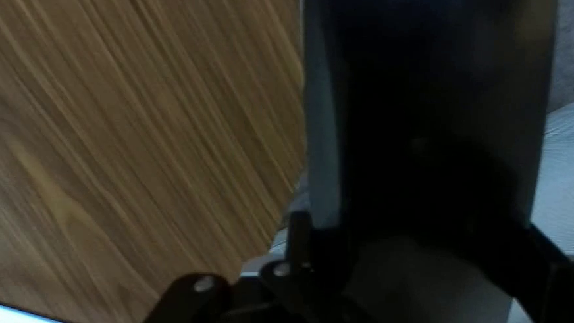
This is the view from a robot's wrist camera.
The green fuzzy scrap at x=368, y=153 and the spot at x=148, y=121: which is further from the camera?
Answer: I don't see the green fuzzy scrap anywhere in the frame.
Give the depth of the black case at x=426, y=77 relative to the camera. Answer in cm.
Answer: 11.7cm.
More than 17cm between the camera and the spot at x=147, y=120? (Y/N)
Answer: Y.
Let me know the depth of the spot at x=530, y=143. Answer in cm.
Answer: 12.6cm.
